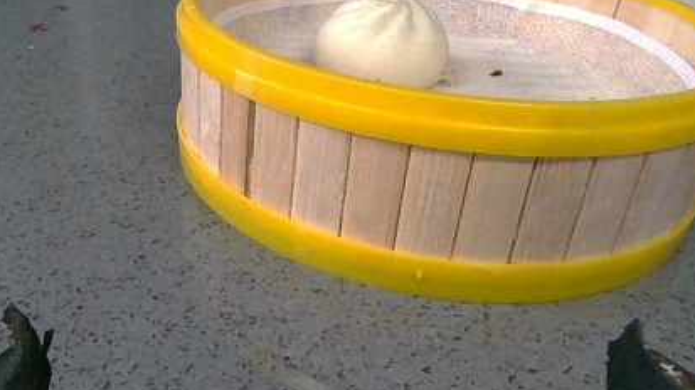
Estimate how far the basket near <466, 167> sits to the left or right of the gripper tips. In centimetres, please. 5.0 centimetres right
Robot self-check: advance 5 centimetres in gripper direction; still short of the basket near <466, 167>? Yes
